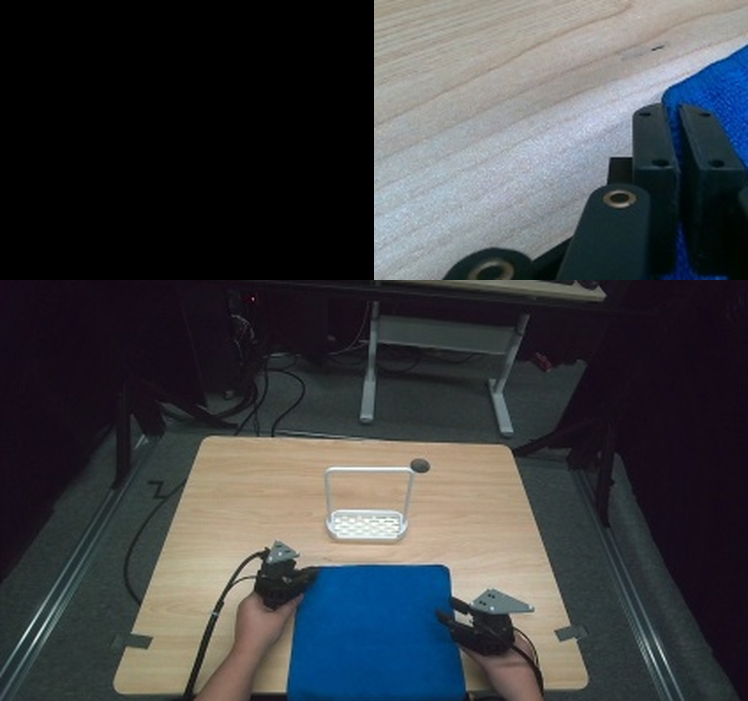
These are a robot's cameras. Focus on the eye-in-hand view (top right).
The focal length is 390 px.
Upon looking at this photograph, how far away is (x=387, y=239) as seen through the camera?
100mm

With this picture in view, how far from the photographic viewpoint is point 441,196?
4.14 inches

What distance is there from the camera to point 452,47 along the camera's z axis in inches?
4.99

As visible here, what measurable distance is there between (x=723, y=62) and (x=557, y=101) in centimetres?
6.0

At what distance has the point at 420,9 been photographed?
13.3 cm

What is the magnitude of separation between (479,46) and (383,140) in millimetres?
39

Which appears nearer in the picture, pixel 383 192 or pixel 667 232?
pixel 667 232

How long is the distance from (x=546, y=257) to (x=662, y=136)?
0.117 ft

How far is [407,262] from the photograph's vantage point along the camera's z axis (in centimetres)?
9.8

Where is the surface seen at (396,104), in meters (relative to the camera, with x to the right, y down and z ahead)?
(-0.044, -0.010, 0.117)

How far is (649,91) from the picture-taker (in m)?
0.12

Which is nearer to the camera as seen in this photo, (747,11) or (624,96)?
(624,96)

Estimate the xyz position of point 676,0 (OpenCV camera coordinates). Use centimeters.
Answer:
(4.4, -5.4, 14.3)

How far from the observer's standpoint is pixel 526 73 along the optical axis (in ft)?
0.41

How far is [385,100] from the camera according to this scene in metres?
0.12

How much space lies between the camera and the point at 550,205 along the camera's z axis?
0.345 feet

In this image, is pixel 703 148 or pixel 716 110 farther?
pixel 716 110

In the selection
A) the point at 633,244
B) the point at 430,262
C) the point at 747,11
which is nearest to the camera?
the point at 633,244

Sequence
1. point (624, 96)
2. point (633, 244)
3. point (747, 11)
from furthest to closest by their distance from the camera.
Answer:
point (747, 11), point (624, 96), point (633, 244)

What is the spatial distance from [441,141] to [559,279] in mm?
67

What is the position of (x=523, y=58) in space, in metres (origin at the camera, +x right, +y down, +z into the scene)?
(-0.011, -0.026, 0.126)

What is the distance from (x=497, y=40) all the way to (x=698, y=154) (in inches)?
3.09

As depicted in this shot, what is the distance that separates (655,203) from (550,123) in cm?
4.8
